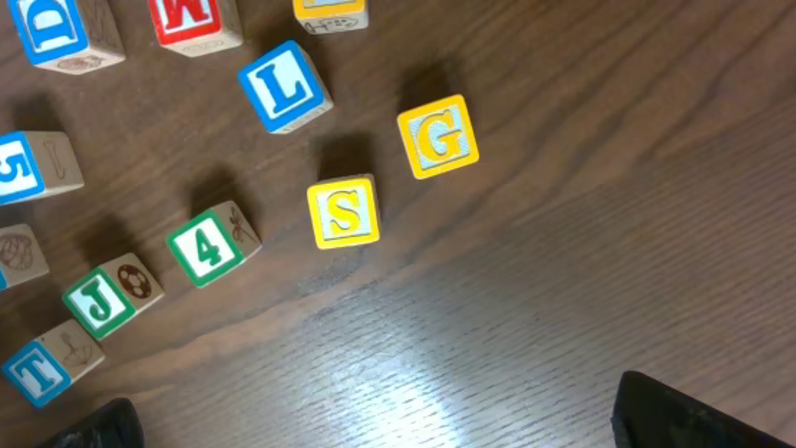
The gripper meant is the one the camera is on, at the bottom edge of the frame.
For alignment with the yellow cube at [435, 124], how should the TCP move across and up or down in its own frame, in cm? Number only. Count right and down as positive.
(3.1, -3.9)
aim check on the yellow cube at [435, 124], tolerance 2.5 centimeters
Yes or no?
No
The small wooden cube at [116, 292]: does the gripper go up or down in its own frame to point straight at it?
down
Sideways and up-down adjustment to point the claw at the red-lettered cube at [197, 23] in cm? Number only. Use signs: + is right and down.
(-7.2, -8.0)
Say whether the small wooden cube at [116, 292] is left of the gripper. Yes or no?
Yes
